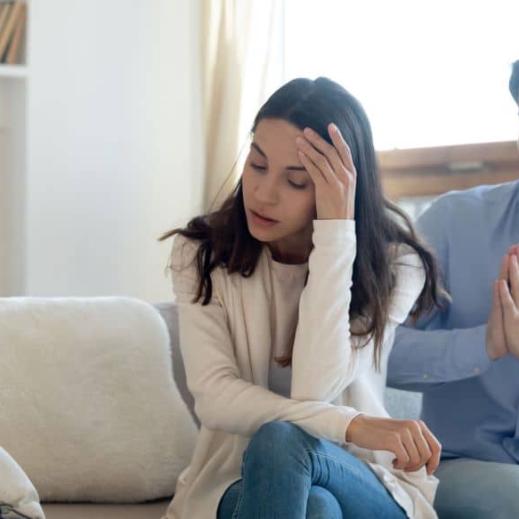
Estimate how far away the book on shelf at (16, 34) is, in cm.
375.4
